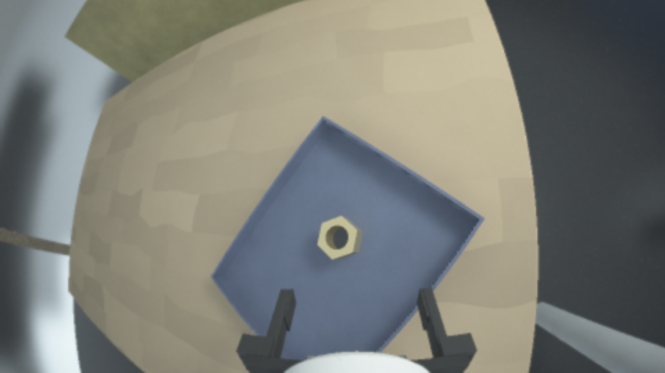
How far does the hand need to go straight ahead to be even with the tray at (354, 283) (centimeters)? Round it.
about 6cm
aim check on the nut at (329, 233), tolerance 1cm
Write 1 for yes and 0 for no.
0
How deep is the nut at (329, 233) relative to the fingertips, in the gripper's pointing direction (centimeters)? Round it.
about 9cm
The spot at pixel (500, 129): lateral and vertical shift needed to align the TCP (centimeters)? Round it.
13cm to the right, then 8cm up
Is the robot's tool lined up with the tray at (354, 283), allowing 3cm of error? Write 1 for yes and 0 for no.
0
